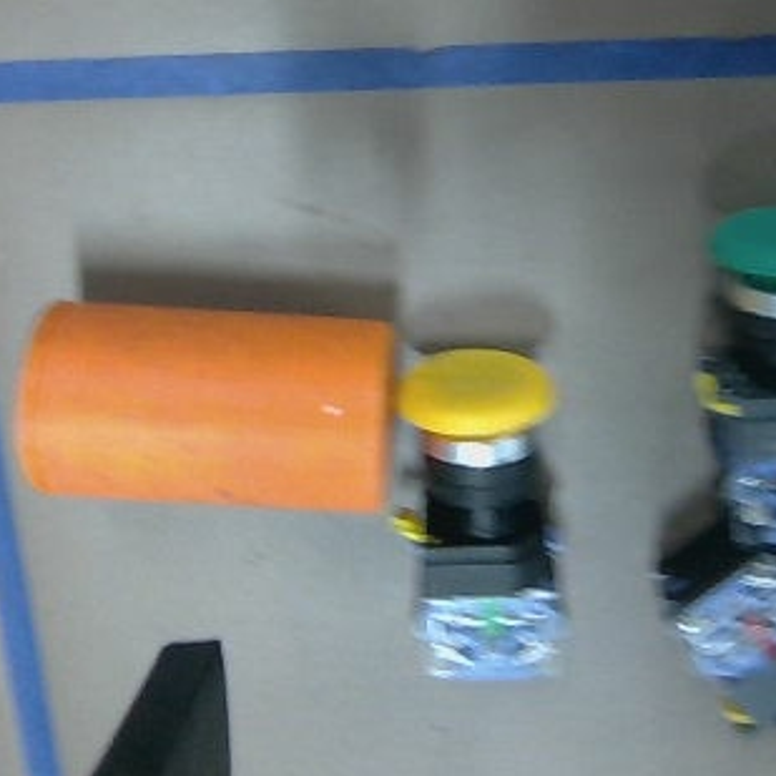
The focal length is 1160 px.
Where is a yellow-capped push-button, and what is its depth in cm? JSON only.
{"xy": [470, 390], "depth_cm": 27.6}
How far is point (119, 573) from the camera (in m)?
0.313
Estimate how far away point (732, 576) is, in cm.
28.6
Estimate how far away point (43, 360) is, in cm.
25.9
